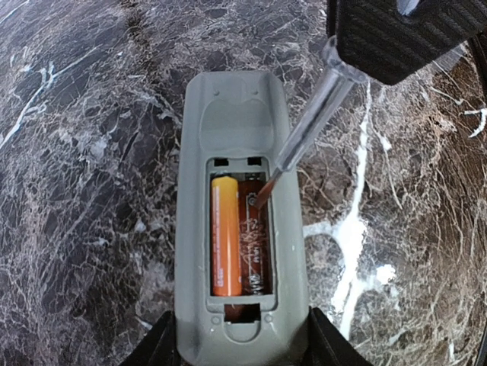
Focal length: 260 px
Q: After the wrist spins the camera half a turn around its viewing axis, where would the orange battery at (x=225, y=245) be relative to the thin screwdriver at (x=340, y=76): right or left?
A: right
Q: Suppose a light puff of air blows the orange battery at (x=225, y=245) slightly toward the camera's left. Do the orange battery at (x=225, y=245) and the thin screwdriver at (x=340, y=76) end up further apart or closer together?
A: further apart
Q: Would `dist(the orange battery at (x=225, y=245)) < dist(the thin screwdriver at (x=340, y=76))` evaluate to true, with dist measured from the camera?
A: no
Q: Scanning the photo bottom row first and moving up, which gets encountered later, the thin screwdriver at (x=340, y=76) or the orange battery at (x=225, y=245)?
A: the thin screwdriver
